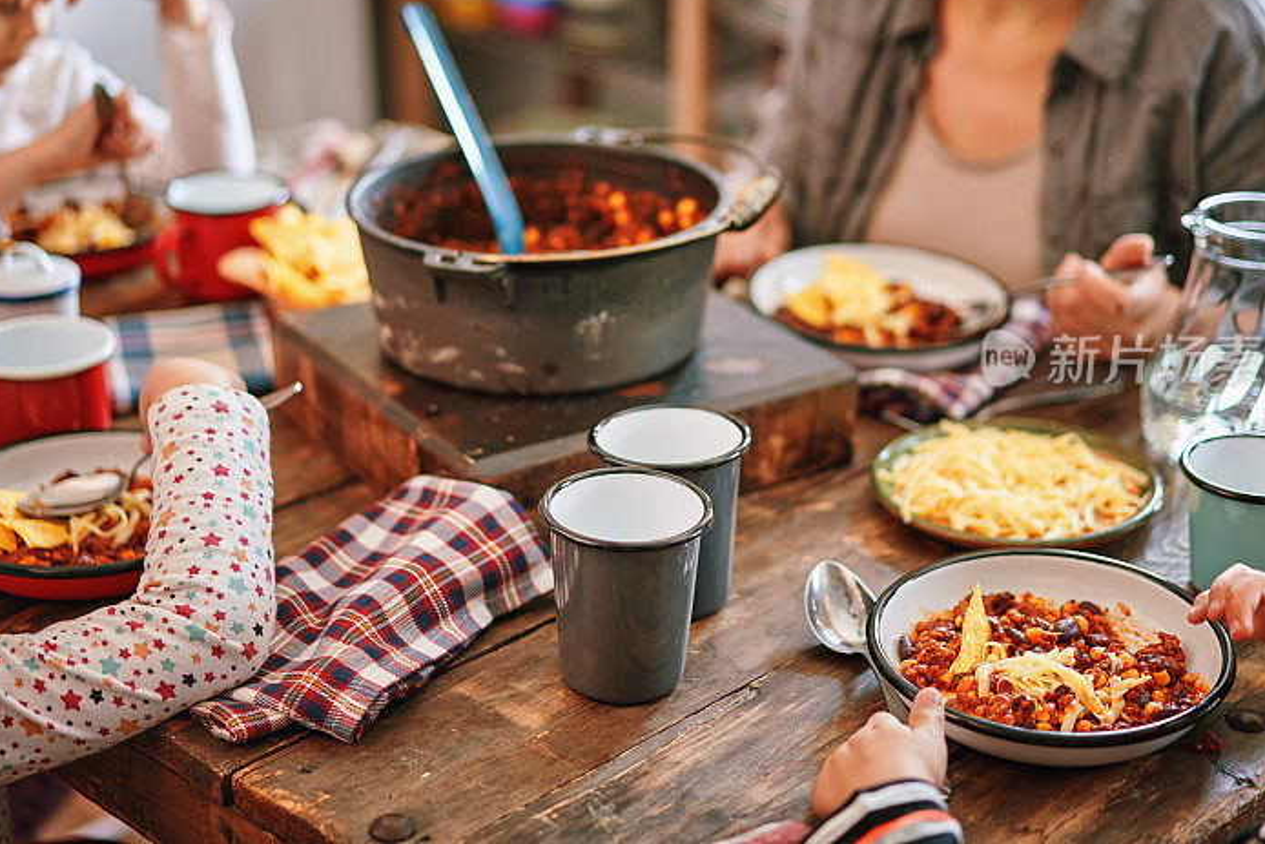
How long does the metal spoon @ [106, 483] measure from end to end? A rough figure will do.

about 0.2 m

Camera distance of the bowl of shredded cheese @ [1018, 483]? A rough figure will do.

about 1.6 m

In the real world, how long is the white bowl @ [1058, 589]? A rough figure will do.

about 0.2 m

How long is it, the bowl of shredded cheese @ [1018, 483]? A rough figure will do.

about 0.2 m

Decide: the plate of food @ [1049, 653] or the large metal pot @ [553, 290], larger in actual size.

the large metal pot

Camera distance of the metal spoon @ [106, 483]? A rough figure will do.

about 1.5 m

